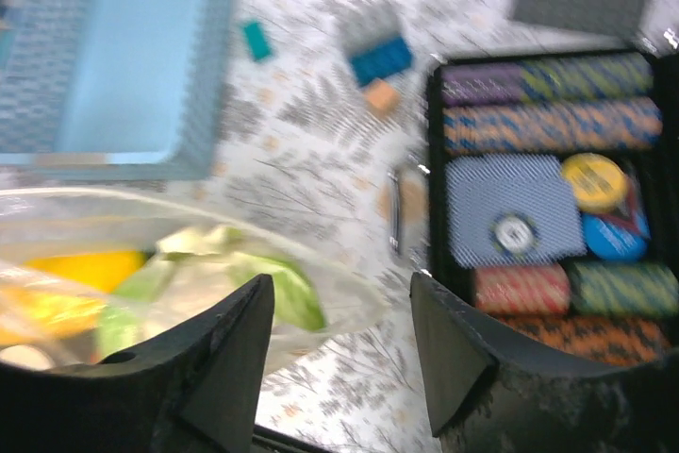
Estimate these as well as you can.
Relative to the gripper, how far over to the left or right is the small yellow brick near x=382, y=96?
3.9 cm right
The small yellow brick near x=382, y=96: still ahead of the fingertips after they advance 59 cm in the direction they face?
no
